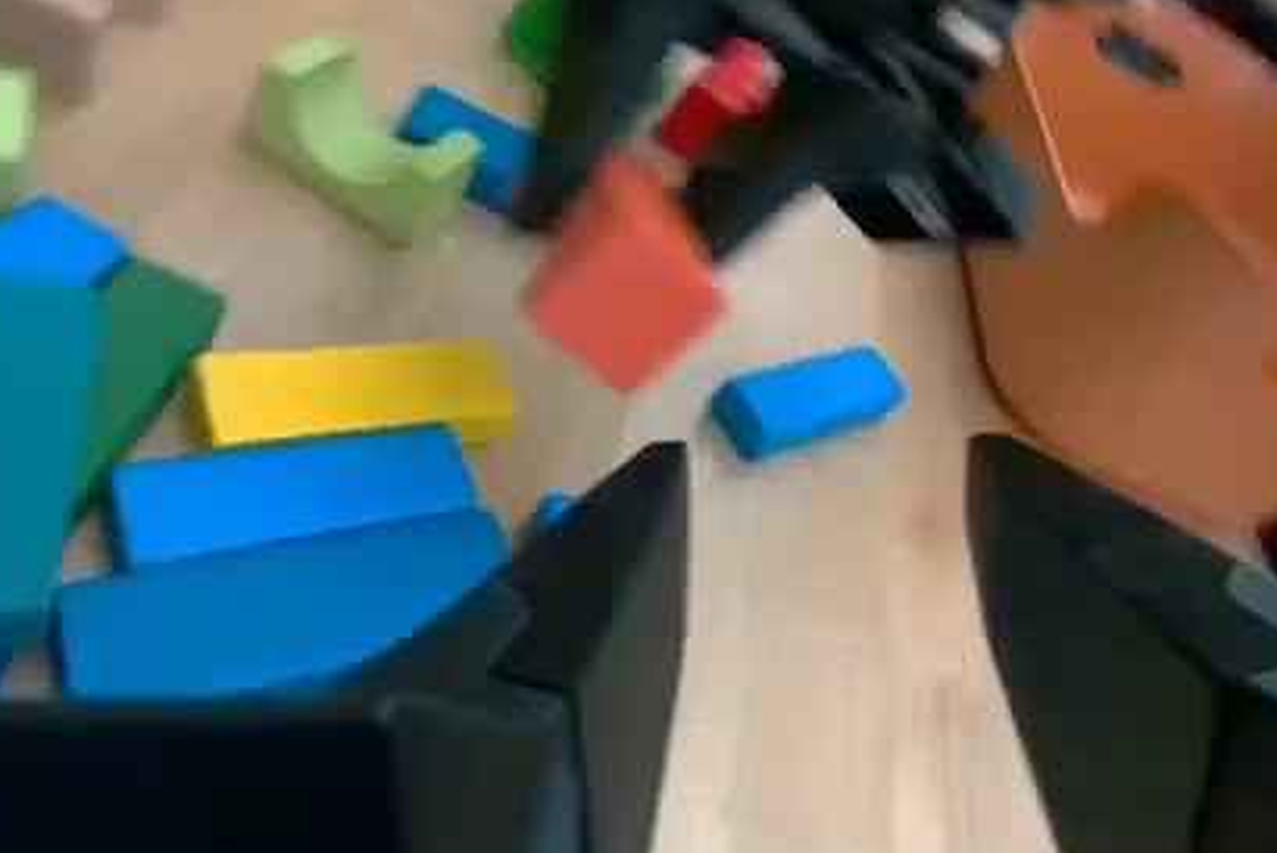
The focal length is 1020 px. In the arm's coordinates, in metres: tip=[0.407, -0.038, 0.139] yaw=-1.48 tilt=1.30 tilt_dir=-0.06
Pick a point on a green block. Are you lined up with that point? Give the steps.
Green block: at (160, 310)
Going straight down, the gripper lands: below the picture
Offset right in the picture ≈ -0.091 m
Offset up in the picture ≈ 0.106 m
Picture right, in the arm's axes = (cos(yaw), sin(yaw)) = (cos(-1.48), sin(-1.48)) = (0.091, -0.996)
Picture up, in the arm's axes = (-sin(yaw), cos(yaw)) = (0.996, 0.091)
Move = offset right × picture right + offset up × picture up = -0.091 × (0.091, -0.996) + 0.106 × (0.996, 0.091) = (0.097, 0.100) m
Target = tip + move = (0.407, -0.038) + (0.097, 0.100) = (0.504, 0.062) m
Distance to move = √(0.097² + 0.100²) = 0.139 m
Lined up (within 0.02 m)? 0.139 ≥ 0.02, so no
